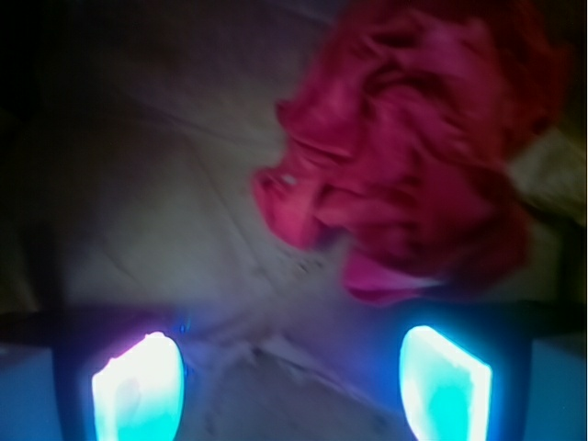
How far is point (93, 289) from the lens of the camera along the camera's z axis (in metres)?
0.079

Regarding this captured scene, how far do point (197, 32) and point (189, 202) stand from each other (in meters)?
0.045

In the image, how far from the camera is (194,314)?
0.076 metres

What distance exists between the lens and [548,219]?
74 mm

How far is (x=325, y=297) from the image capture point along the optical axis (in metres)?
0.077

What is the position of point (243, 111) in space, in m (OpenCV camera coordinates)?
(-0.010, -0.031, 0.082)

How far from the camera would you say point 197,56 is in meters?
0.079

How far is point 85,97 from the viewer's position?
8.1 cm

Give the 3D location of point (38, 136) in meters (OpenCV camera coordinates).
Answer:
(-0.069, -0.025, 0.081)

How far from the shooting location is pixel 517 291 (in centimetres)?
7.4

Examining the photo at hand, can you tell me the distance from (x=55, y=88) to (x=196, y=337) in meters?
0.079

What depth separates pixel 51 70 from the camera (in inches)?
3.07

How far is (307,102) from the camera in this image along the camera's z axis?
6.7cm

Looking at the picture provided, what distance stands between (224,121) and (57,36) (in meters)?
0.052

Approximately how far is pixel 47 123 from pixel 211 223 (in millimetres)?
56

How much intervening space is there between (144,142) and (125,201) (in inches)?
0.68

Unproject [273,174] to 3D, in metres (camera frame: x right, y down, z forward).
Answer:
(-0.001, -0.012, 0.073)

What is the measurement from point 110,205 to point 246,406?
63 millimetres
